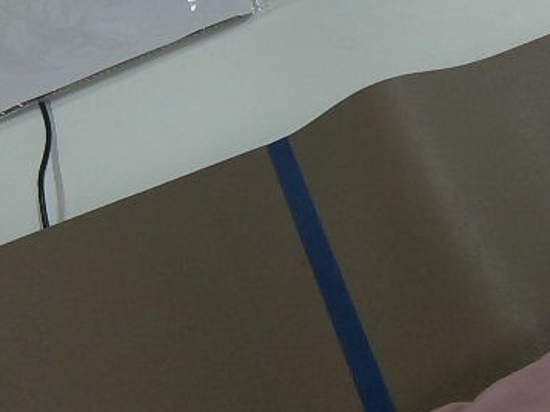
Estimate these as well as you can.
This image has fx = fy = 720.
Operator: What's the range from the camera to the point at [188, 85]?
Robot: approximately 49.0 cm
Operator: What is the depth value of the point at [160, 216]?
Robot: approximately 30.9 cm
Operator: In three-dimensional space, how far apart are the point at [424, 168] and the point at [160, 216]?
Robot: approximately 11.3 cm
Operator: The point at [111, 127] vs the point at [456, 239], which is nearer the lens?
Robot: the point at [456, 239]
Operator: Is the point at [424, 168] farther from the camera than the point at [539, 368], or is it the other way around?
Robot: the point at [424, 168]
Operator: Tell me how far into the scene the point at [479, 113] sits, measured from the camera.
Robot: approximately 29.8 cm
